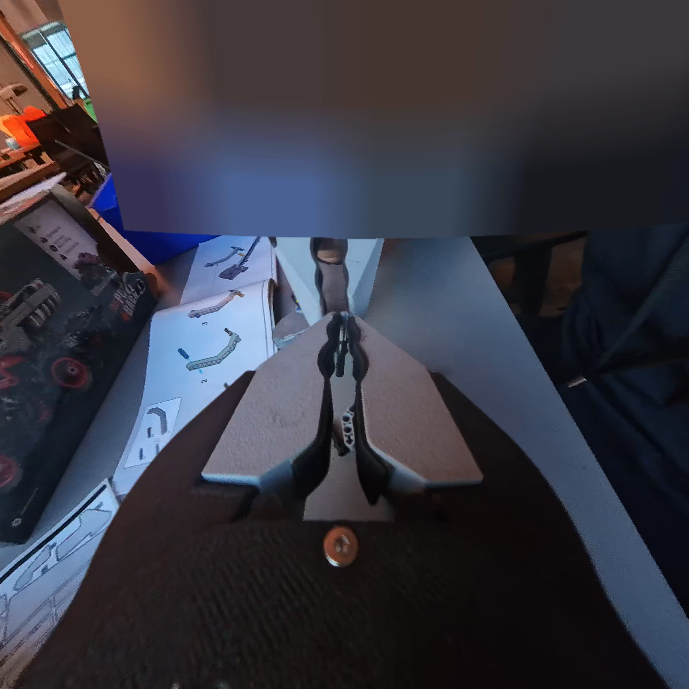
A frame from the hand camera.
Straight-line distance, the open instruction booklet at column 212, row 335 to the dark set box at column 56, row 335 (inches)?
4.9
Can you measure pixel column 60, row 227 to pixel column 129, row 435 (inches)?
8.2
is the camera less than 20 inches away from the dark set box at column 56, row 335
Yes or no?
Yes.
Please compare pixel column 533, row 340 and the open instruction booklet at column 212, row 335 and say which is nearer to the camera.
open instruction booklet at column 212, row 335
